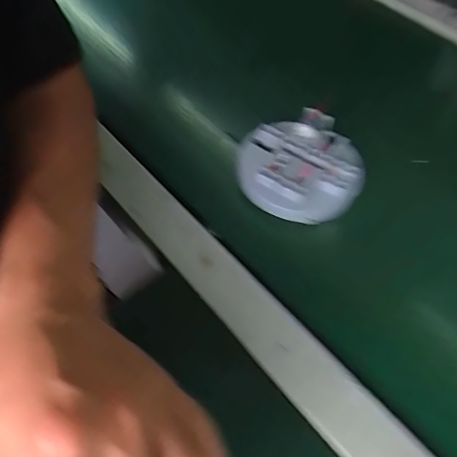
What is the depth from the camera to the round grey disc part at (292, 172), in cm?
36.3
